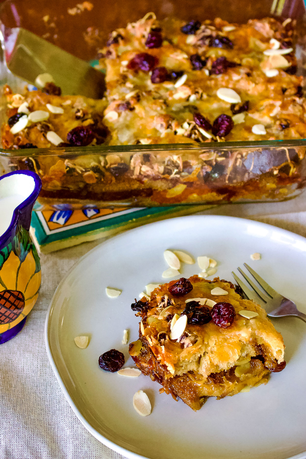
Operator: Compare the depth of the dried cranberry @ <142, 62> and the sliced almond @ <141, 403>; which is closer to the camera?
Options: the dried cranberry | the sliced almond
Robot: the sliced almond
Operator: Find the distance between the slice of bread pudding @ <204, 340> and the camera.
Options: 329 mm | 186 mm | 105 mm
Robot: 329 mm
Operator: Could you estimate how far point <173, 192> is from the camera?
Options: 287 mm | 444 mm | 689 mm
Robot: 444 mm
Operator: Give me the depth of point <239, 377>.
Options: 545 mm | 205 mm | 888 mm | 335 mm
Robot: 335 mm
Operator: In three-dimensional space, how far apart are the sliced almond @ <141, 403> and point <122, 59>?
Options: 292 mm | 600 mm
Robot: 292 mm
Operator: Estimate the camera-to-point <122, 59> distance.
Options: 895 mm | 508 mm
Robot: 508 mm
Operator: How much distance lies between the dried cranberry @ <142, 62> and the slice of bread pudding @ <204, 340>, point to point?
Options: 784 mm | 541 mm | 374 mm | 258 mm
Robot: 258 mm
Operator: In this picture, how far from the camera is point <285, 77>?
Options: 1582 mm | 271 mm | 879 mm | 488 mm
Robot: 488 mm
